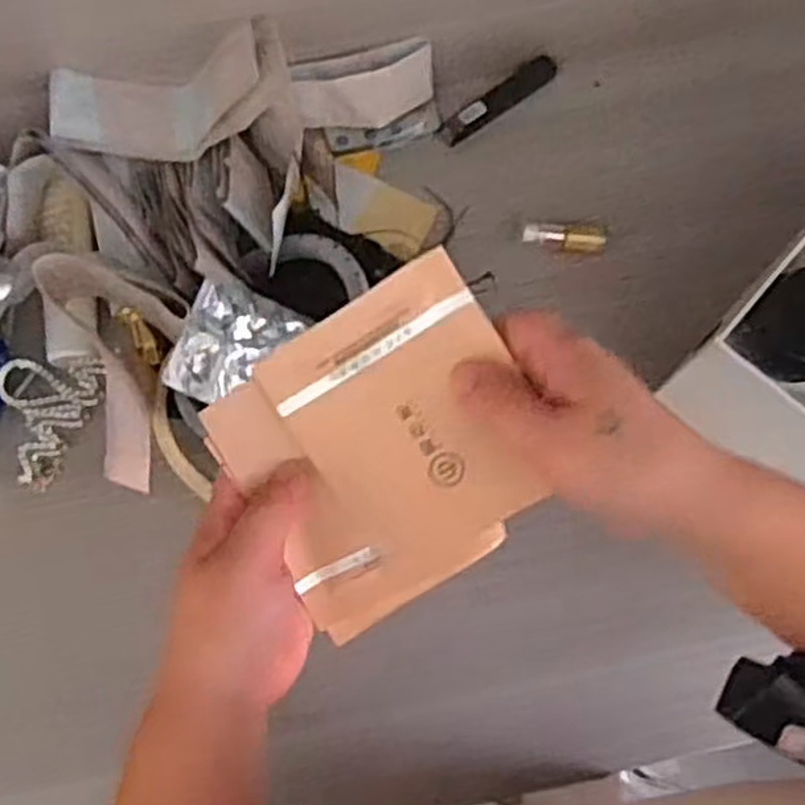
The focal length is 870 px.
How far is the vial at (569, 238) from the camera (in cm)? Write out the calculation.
Endpoints: (520, 237), (608, 242)
Actual size ≈ 6.2 cm
Size in pixels = √((608 − 520)² + (242 − 237)²) = 88 px
Depth = focal length × actual size / size in pixels = 870 × 6.2 / 88 = 61.3 cm
